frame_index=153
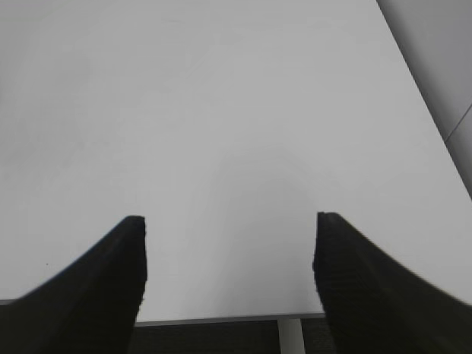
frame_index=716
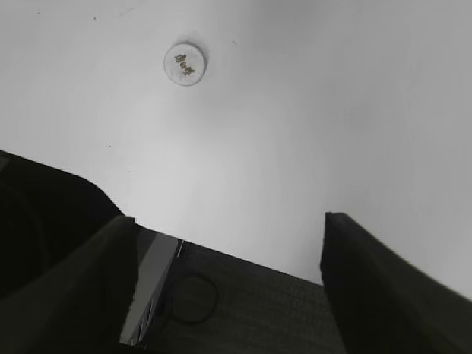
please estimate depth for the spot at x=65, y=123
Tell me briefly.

I'd say 28.0 cm.

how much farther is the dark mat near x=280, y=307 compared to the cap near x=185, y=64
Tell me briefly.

It's 94.6 cm farther away.

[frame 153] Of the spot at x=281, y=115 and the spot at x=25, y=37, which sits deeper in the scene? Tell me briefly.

The spot at x=25, y=37 is farther.

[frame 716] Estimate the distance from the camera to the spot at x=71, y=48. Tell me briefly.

26.4 cm from the camera.

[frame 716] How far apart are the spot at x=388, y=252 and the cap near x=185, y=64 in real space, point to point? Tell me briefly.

Roughly 20.5 cm in a straight line.

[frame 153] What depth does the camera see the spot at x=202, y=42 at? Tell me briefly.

52.1 cm or so.

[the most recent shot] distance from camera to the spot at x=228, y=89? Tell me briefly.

I'd say 27.2 cm.

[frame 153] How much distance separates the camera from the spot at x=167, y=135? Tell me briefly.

The camera is 43.2 cm from the spot at x=167, y=135.

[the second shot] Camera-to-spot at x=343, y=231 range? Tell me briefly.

Roughly 10.3 cm from the viewpoint.

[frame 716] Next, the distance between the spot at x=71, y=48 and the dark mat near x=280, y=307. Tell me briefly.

It comes to 110.0 cm.

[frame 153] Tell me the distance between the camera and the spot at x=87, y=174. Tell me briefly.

40.4 cm or so.

